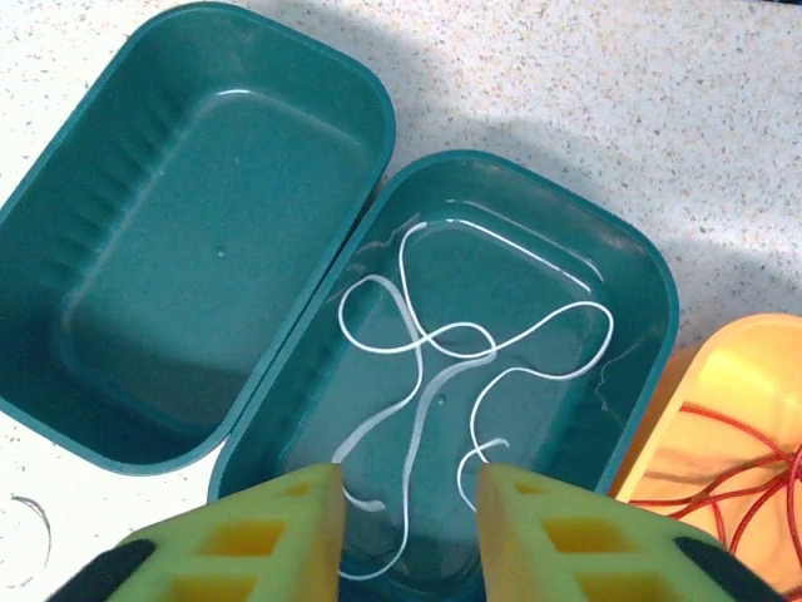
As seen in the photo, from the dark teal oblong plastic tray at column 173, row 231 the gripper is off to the right.
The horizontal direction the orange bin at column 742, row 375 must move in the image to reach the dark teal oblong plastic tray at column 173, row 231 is left.
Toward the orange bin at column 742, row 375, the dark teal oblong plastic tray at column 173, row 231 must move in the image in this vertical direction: down.
